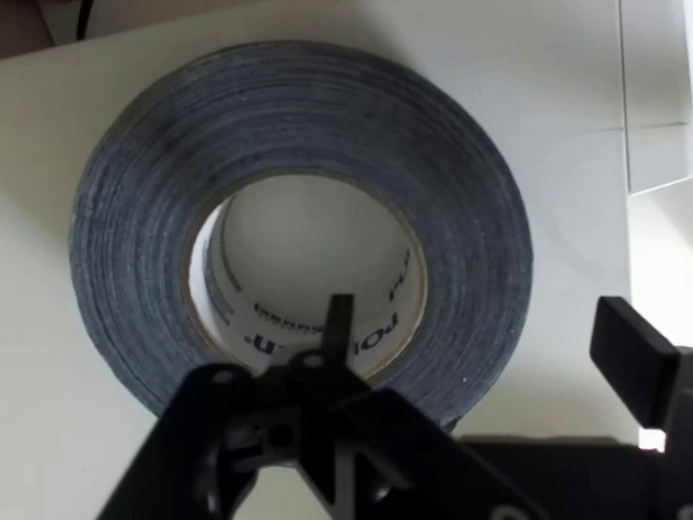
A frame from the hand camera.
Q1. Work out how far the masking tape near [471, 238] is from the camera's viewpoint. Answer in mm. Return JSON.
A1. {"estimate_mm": 183}

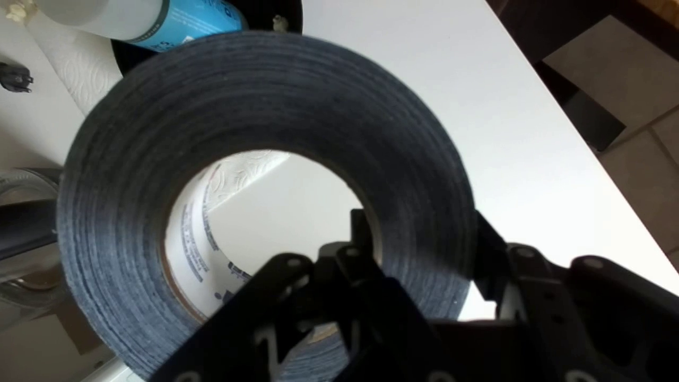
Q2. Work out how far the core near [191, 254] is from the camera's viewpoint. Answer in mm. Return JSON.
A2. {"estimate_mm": 165}

